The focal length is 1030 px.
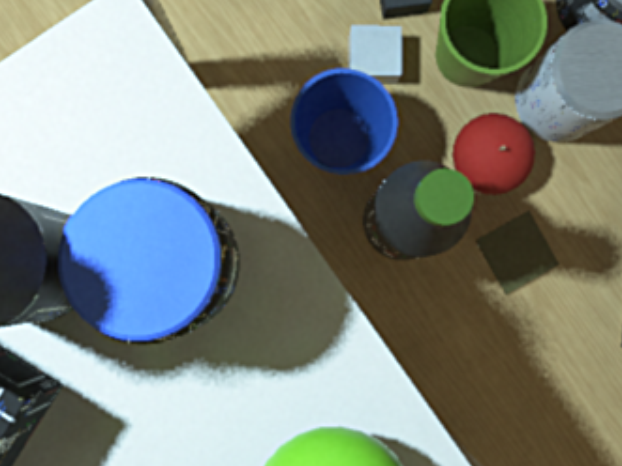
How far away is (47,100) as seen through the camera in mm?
527

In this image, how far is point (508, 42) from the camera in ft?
2.480

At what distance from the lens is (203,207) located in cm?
44.0

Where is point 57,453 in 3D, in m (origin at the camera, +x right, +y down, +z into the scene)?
(-0.125, 0.109, 0.519)

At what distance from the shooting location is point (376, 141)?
0.743 meters

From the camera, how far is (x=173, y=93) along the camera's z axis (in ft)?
1.731

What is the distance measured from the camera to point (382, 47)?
75.1 cm

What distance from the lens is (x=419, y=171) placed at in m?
0.620

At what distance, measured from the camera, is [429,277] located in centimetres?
78.0

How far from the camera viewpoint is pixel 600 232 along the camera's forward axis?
78.3cm
